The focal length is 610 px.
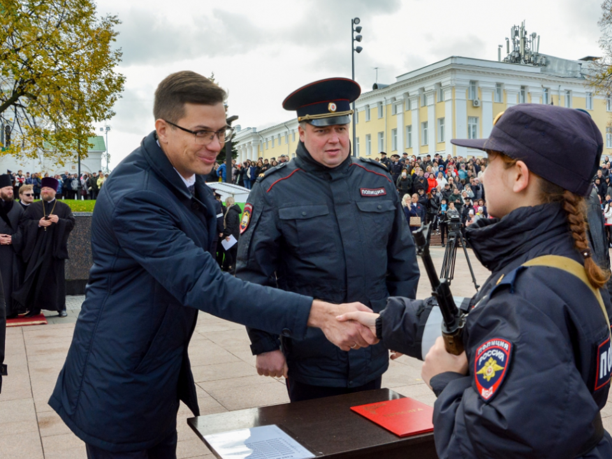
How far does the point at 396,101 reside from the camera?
193 ft

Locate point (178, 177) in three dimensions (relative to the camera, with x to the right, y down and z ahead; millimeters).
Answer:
(-467, -191, 2223)

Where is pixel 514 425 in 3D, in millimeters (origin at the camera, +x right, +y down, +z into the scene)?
(449, 423, 1308)

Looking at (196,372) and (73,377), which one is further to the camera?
(196,372)

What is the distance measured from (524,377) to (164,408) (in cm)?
133

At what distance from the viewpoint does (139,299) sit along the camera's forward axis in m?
2.07

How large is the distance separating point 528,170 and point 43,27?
2032 centimetres

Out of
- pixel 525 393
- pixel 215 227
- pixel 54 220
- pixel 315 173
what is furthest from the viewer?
pixel 54 220

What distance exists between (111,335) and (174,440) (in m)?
0.62

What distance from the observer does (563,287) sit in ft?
4.60

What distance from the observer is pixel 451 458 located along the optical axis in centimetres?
144

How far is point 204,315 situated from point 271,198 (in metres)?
7.05

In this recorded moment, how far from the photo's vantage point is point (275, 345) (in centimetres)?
280

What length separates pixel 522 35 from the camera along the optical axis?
65250 mm

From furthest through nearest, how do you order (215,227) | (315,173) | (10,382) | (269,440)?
(10,382) > (315,173) > (215,227) > (269,440)

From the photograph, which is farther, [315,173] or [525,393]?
[315,173]

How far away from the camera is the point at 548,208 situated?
154cm

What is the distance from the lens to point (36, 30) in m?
18.3

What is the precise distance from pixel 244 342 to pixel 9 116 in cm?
2087

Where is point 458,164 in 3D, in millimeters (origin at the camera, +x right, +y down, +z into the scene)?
(7588, -3247, 30109)

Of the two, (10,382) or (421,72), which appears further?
(421,72)

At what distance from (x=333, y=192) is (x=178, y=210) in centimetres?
99

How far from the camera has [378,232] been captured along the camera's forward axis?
297cm
